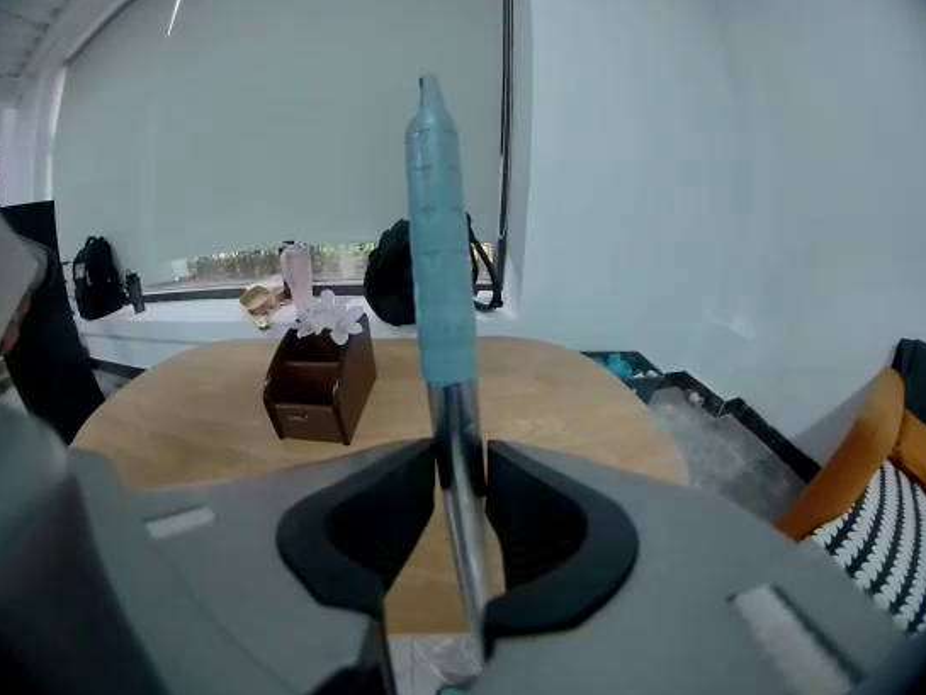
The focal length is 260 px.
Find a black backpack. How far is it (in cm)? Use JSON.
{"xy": [386, 284], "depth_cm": 74.5}
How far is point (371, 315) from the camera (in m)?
0.858
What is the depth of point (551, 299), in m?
0.831
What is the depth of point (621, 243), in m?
0.772
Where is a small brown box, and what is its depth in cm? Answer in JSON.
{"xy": [318, 381], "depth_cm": 29.0}
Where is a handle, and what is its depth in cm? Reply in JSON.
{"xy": [435, 194], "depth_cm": 8.5}
